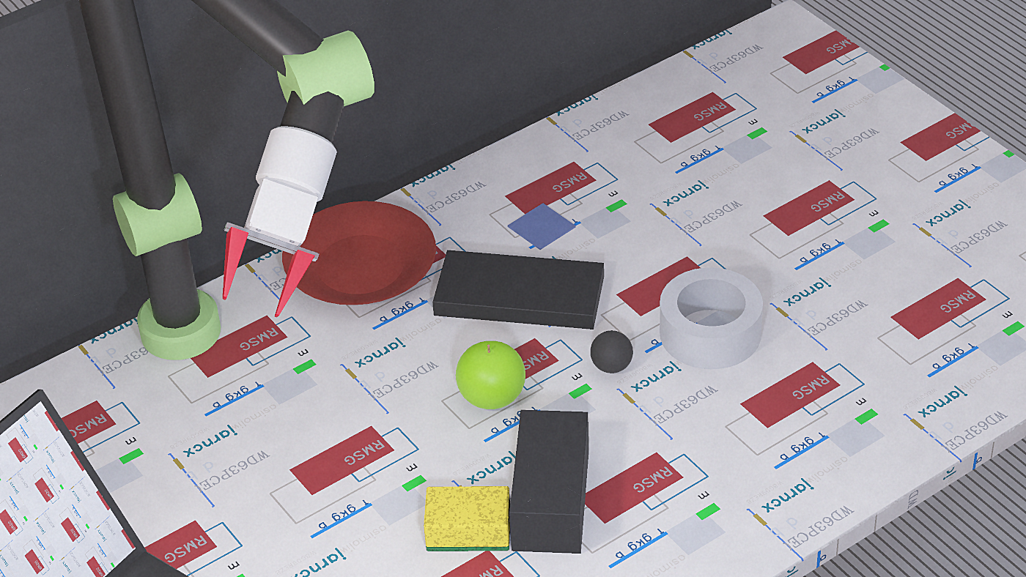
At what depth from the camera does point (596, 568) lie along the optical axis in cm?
223.7

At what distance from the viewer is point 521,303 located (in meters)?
2.493

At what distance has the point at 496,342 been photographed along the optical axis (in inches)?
94.04

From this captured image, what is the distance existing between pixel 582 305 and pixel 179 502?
0.505 m

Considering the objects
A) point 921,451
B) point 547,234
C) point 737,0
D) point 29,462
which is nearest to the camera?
point 29,462

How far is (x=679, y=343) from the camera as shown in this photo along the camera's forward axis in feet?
7.966

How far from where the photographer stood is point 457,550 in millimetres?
2259

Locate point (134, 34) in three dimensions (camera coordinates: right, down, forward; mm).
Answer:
(-385, -258, 2241)

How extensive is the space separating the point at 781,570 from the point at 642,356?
33.5cm

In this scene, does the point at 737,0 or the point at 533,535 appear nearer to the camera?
the point at 533,535

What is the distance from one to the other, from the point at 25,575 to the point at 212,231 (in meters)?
0.572

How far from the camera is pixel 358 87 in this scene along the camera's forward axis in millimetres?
2159

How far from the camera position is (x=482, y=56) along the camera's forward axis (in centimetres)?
271.3

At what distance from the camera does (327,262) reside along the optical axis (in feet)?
8.478

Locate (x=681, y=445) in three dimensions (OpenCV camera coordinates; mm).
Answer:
(180, 168, 2355)

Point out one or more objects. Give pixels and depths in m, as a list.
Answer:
- ball [611, 351]: 2.406 m

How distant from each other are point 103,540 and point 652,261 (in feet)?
2.388

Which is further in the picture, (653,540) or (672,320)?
(672,320)
